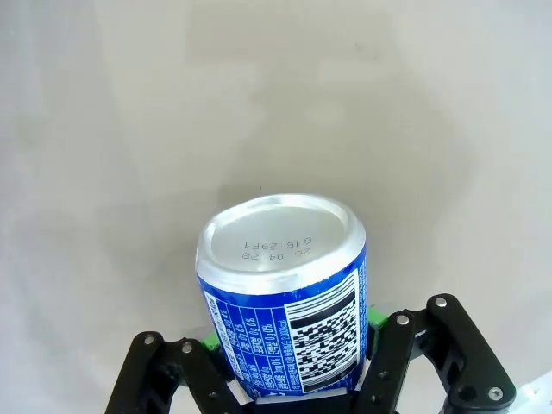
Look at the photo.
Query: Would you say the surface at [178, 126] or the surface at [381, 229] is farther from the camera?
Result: the surface at [381, 229]
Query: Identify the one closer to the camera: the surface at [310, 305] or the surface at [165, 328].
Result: the surface at [310, 305]
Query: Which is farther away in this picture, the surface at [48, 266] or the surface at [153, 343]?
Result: the surface at [48, 266]
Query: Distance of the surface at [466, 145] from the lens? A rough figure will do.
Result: approximately 5 inches
